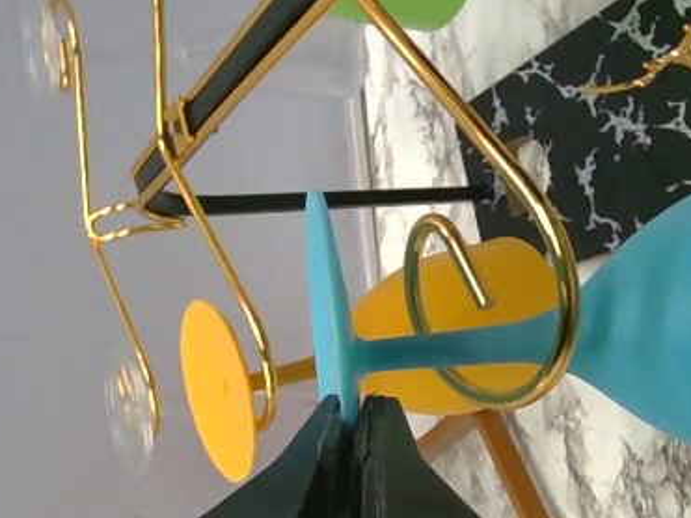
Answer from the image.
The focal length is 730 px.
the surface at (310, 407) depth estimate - 28.2 inches.
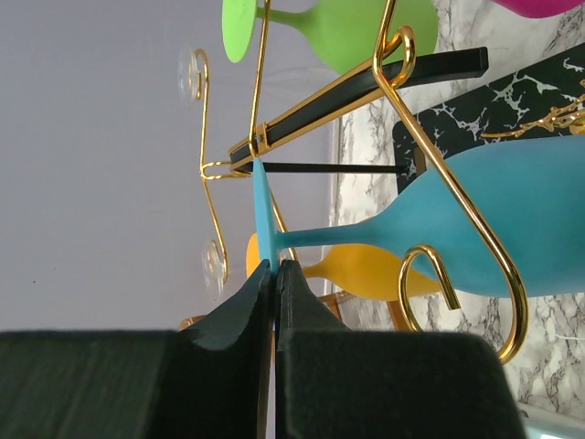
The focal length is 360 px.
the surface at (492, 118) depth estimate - 15.0 inches.
